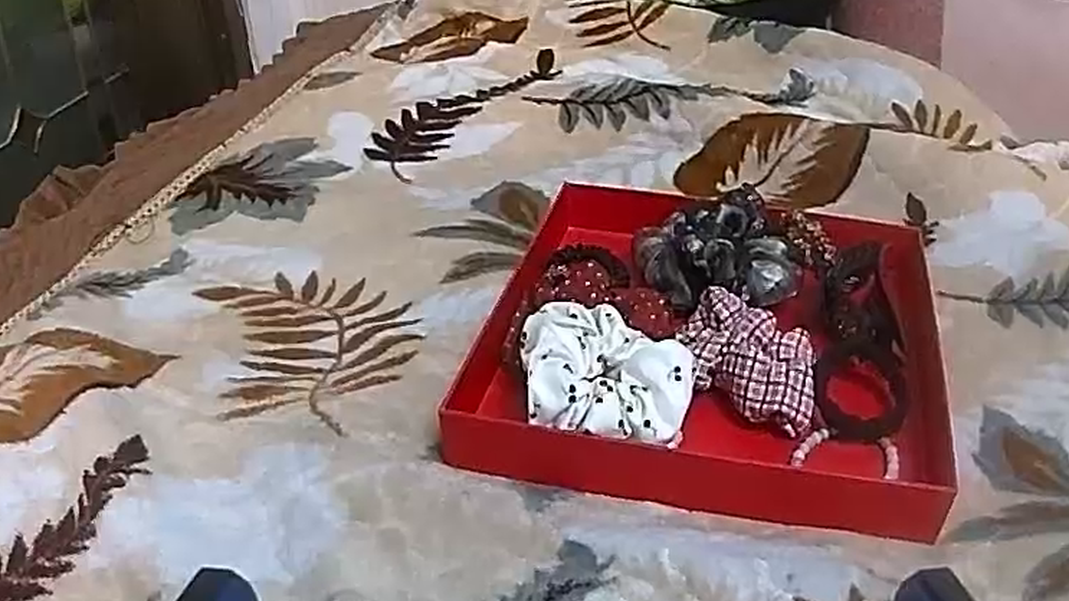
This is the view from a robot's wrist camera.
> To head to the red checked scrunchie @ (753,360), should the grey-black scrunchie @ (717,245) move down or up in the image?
down
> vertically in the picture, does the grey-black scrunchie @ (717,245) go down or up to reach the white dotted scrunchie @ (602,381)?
down
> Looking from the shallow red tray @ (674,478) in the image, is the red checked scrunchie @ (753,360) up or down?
up
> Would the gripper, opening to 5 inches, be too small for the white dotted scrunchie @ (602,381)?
no
